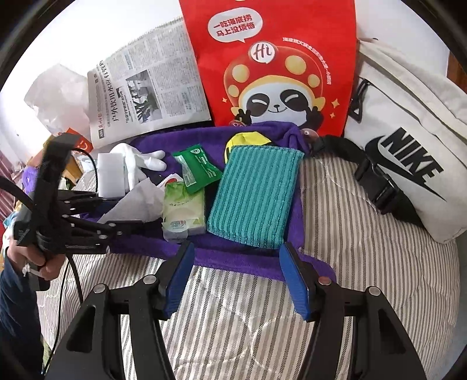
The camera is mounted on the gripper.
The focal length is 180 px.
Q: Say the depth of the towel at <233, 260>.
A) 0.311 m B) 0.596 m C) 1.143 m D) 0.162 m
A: D
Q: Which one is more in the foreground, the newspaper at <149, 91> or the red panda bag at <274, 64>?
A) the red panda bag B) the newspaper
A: A
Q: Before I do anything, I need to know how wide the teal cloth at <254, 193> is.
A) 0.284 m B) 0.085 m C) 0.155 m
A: B
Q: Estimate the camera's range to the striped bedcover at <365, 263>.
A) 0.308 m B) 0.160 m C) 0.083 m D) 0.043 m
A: B
